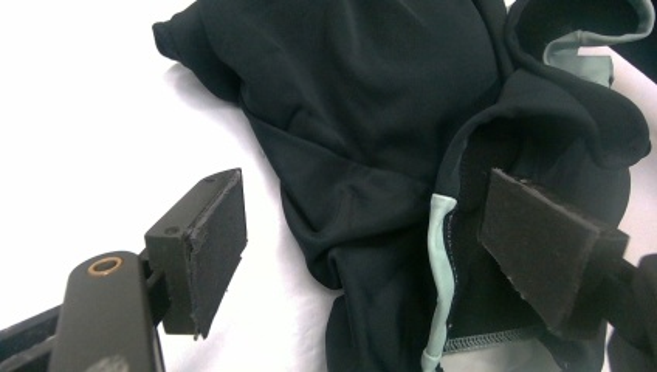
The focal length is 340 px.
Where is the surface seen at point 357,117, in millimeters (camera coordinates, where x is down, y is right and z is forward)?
(-34, 14, 166)

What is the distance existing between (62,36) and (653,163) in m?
0.44

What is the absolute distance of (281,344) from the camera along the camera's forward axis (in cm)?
13.7

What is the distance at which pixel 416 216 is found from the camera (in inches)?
5.88

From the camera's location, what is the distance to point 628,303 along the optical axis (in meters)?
0.06

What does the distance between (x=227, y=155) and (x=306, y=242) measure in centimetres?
6.1

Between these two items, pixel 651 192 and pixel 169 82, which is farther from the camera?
pixel 651 192

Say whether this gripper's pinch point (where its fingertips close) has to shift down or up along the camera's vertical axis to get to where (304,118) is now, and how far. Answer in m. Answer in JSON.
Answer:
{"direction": "up", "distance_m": 0.035}

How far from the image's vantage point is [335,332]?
0.450 feet

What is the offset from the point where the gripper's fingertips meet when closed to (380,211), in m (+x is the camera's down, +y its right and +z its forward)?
(0.009, 0.013, 0.039)

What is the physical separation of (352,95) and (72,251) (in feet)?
0.45

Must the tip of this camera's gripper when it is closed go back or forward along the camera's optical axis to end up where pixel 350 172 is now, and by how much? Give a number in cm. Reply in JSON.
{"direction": "forward", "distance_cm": 5.6}

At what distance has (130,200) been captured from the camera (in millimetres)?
143

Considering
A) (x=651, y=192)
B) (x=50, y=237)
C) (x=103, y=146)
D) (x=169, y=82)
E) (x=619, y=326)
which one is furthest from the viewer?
(x=651, y=192)

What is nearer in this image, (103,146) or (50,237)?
(50,237)

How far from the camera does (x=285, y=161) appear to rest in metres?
0.16

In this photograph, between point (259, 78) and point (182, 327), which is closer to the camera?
point (182, 327)

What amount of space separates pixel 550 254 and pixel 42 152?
0.608 feet

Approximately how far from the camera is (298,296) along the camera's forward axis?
148 mm

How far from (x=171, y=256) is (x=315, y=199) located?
9.7 cm

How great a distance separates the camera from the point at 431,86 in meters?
0.16

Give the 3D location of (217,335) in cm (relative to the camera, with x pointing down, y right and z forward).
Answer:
(5.9, -4.4, 13.2)

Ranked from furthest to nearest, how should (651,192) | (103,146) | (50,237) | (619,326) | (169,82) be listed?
1. (651,192)
2. (169,82)
3. (103,146)
4. (50,237)
5. (619,326)

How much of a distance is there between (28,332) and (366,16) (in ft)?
0.56

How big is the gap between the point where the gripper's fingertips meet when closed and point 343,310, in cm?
5.7

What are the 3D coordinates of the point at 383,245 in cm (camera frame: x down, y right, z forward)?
(2.6, 2.4, 14.8)

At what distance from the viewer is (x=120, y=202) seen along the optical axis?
14.2cm
